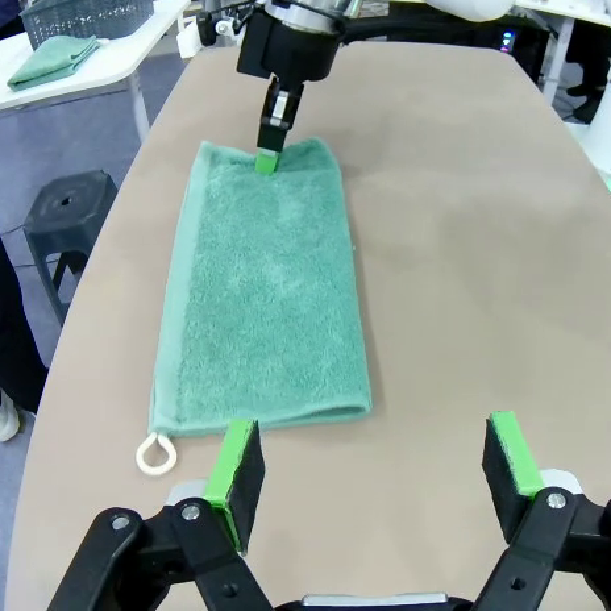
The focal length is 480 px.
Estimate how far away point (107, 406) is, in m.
0.332
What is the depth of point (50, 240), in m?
1.158
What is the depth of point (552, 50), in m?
1.879
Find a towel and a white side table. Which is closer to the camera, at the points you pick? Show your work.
Towel: pixel (269, 295), depth ≈ 40.5 cm
White side table: pixel (96, 65), depth ≈ 78.2 cm
Comparison: 40.5 < 78.2
Closer to the camera: towel
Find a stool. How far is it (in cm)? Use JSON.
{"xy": [77, 211], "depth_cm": 117.8}
